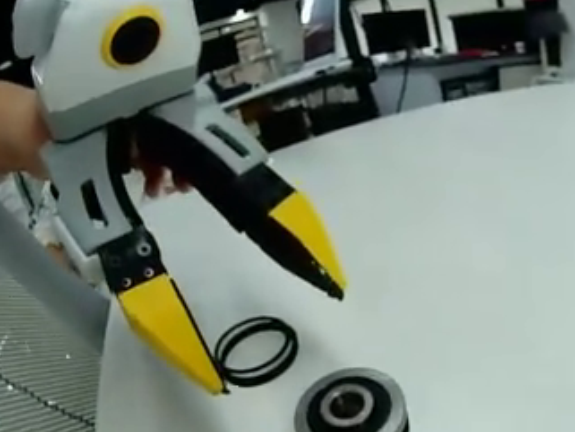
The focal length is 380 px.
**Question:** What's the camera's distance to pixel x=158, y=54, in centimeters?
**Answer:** Depth: 14.2cm.

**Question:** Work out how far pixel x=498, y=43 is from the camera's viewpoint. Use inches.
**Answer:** It's roughly 87.7in from the lens.

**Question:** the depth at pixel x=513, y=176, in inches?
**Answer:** That's 11.9in.

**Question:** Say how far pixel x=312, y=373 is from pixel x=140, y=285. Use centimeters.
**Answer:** Around 8.9cm.

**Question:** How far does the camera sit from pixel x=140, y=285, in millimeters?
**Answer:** The camera is 130mm from pixel x=140, y=285.

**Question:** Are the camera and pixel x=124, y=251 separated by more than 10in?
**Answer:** no

